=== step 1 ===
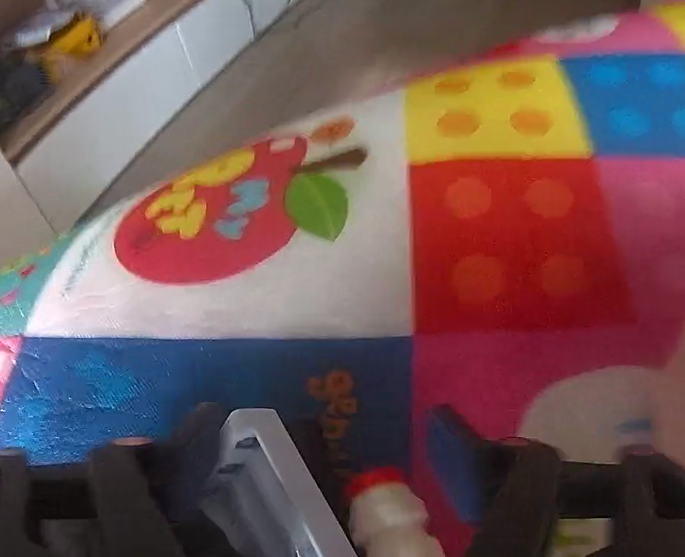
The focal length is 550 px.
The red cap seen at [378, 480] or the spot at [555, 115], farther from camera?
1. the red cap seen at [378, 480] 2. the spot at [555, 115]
2
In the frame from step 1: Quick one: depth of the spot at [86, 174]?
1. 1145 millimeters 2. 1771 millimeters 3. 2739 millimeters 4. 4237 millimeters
1
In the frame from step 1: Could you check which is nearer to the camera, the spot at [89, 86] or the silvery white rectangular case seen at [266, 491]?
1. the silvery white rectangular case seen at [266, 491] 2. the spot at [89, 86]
1
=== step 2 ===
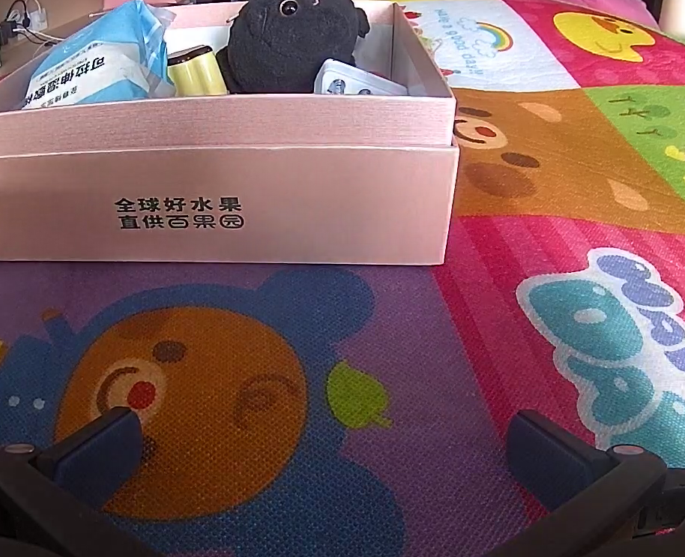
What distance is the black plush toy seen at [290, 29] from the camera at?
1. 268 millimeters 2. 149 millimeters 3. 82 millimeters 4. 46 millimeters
1
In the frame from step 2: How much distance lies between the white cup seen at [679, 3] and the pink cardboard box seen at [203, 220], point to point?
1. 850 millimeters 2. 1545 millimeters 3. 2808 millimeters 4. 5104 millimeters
1
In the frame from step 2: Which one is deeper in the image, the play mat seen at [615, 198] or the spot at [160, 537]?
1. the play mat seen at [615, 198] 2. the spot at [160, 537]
1
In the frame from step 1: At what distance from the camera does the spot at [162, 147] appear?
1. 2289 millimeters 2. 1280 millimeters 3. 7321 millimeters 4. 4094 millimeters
2
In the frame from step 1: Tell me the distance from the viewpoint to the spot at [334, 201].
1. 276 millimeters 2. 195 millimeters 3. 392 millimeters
1
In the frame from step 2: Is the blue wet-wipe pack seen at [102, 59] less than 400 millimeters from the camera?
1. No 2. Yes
2
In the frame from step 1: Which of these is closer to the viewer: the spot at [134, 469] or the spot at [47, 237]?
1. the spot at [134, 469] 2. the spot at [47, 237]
1
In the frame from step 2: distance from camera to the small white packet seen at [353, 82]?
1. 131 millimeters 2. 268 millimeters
2
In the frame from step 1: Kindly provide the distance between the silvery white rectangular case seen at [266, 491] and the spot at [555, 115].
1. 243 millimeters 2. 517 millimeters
1
